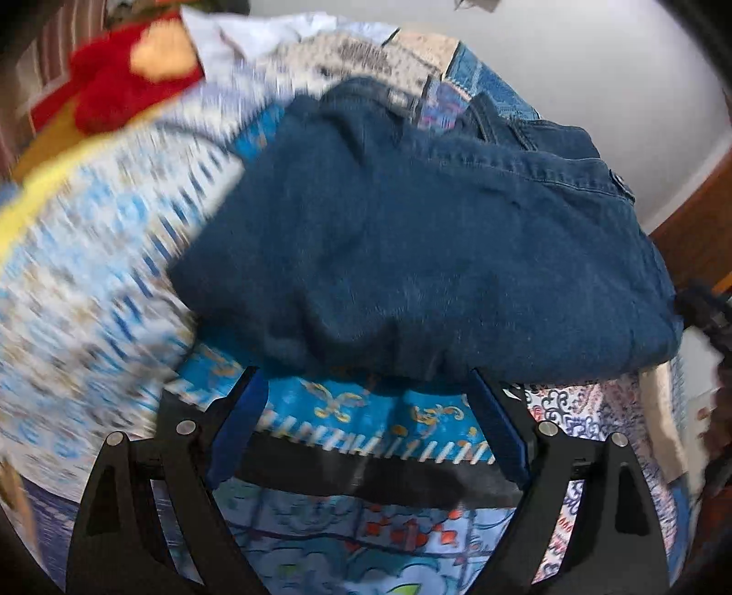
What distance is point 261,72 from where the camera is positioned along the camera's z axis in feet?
0.655

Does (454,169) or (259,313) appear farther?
(454,169)

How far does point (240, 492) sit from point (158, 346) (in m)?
0.077

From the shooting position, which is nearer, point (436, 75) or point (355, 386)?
point (355, 386)

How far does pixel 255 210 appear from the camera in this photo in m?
0.122

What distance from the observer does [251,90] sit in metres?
0.173

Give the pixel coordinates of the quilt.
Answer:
(92, 293)

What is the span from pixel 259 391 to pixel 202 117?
16.5 centimetres

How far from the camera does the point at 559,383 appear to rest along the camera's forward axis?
0.144m

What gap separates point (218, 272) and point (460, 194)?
160 mm

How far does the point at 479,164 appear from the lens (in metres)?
0.208

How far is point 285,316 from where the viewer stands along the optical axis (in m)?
0.114

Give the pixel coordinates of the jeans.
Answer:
(425, 256)

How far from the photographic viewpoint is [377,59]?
339mm

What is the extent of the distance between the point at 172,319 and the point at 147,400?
4.4 centimetres

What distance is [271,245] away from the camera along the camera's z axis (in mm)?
118

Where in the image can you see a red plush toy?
(123,68)

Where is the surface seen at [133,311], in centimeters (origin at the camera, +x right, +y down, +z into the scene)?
(-9.3, 0.7, 8.4)

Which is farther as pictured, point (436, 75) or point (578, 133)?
point (436, 75)

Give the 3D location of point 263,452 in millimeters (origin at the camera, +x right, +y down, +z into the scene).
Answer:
(-48, 73, 108)
